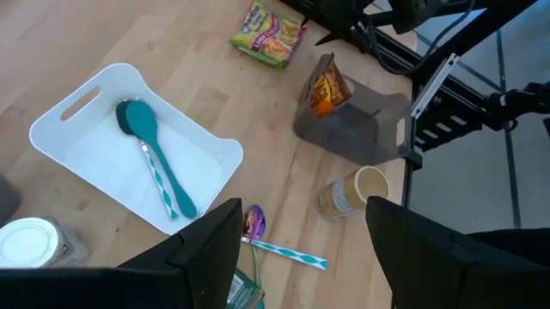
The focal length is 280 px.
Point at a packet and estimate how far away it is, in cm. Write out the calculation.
Position in the image: (268, 38)
Edge pixels: (243, 21), (294, 50)
Apparent span = sqrt((294 - 243)^2 + (50 - 21)^2) = 59 px
True span: about 10.6 cm
Distance = focal length * true span / apparent span = 280 * 10.6 / 59 = 50.3 cm
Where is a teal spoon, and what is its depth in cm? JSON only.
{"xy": [140, 118], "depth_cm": 38.0}
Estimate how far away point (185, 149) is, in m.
0.41
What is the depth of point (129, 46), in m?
0.43
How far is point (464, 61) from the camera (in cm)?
243.2
